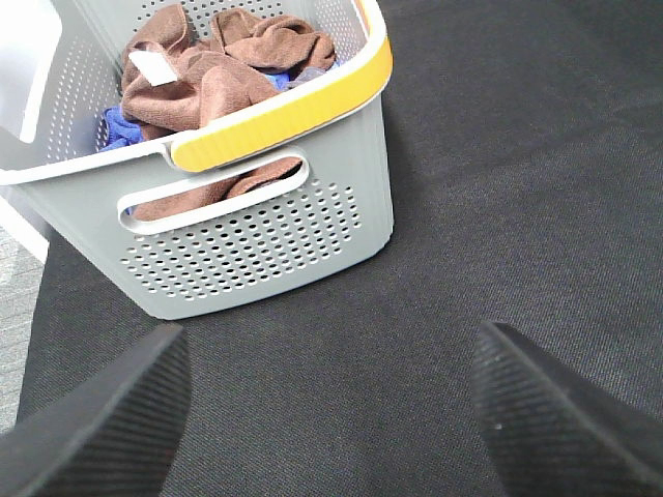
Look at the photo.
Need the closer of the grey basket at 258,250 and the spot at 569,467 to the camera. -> The spot at 569,467.
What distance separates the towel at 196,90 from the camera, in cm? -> 44.0 centimeters.
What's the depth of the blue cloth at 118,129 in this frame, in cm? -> 49.2 centimeters.
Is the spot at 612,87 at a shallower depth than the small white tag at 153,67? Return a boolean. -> False
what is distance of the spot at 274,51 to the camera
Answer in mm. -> 534 millimeters.
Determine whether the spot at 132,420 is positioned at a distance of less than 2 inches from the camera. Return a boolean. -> False
